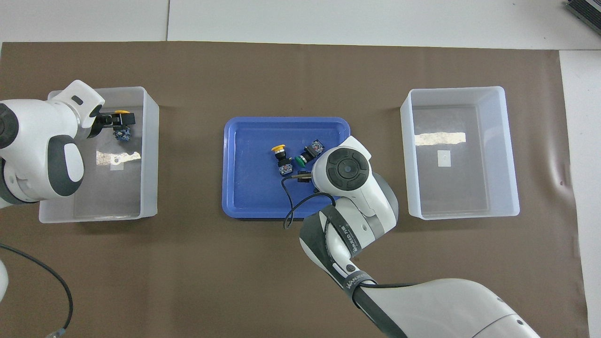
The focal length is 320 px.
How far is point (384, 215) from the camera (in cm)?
54.5
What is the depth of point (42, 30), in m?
0.940
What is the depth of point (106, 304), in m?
0.817
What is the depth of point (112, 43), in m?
0.931
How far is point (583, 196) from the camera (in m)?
0.876
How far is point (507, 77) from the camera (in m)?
0.925
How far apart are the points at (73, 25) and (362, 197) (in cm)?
98.3
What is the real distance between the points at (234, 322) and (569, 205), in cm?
93.9
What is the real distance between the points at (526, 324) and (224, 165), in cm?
69.6
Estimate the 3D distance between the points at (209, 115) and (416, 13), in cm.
67.7
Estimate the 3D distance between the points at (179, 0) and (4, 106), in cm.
60.8
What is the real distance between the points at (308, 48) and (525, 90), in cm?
63.6
